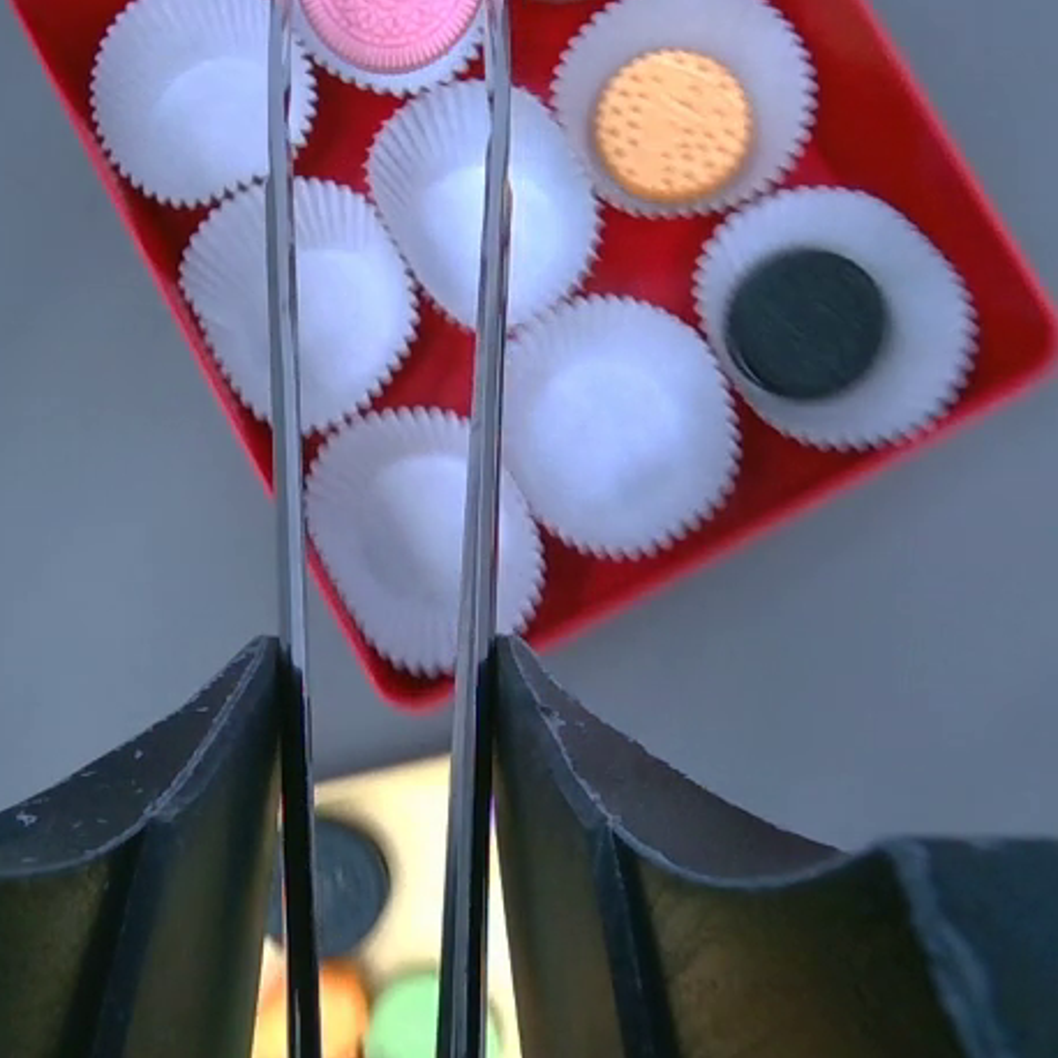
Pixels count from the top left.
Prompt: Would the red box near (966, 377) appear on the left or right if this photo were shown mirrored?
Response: Left

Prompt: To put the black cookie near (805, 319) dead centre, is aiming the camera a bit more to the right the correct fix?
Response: Yes

